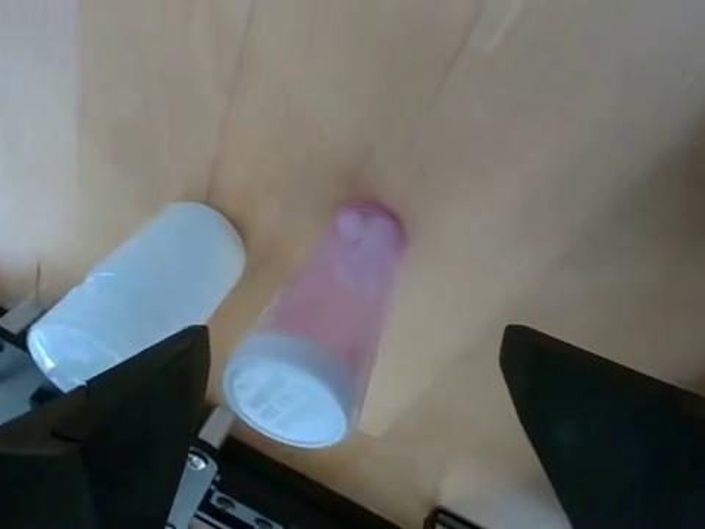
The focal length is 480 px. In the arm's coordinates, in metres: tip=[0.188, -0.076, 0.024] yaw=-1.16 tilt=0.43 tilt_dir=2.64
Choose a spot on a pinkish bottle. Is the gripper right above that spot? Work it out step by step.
Pinkish bottle: pixel (320, 346)
Spot straight below the gripper: (353, 352)
Error right in the image ≈ -0.001 m
Error up in the image ≈ 0.017 m
Image right, in the arm's axes = (cos(yaw), sin(yaw)) = (cos(-1.16), sin(-1.16)) = (0.399, -0.917)
Image up, in the arm's axes = (-sin(yaw), cos(yaw)) = (0.917, 0.399)
Move = error right × image right + error up × image up = -0.001 × (0.399, -0.917) + 0.017 × (0.917, 0.399) = (0.015, 0.008) m
New position = tip + move = (0.188, -0.076) + (0.015, 0.008) = (0.203, -0.068) m
Length of the move = √(0.015² + 0.008²) = 0.017 m
Lined up (within 0.02 m)? 0.017 < 0.02, so yes
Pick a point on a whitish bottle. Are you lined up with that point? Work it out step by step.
Whitish bottle: pixel (135, 294)
Spot straight below the gripper: (353, 352)
Error right in the image ≈ -0.056 m
Error up in the image ≈ 0.004 m
Image right, in the arm's axes = (cos(yaw), sin(yaw)) = (cos(-1.16), sin(-1.16)) = (0.399, -0.917)
Image up, in the arm's axes = (-sin(yaw), cos(yaw)) = (0.917, 0.399)
Move = error right × image right + error up × image up = -0.056 × (0.399, -0.917) + 0.004 × (0.917, 0.399) = (-0.019, 0.053) m
New position = tip + move = (0.188, -0.076) + (-0.019, 0.053) = (0.169, -0.023) m
Length of the move = √((-0.019)² + 0.053²) = 0.056 m
Lined up (within 0.02 m)? 0.056 ≥ 0.02, so no
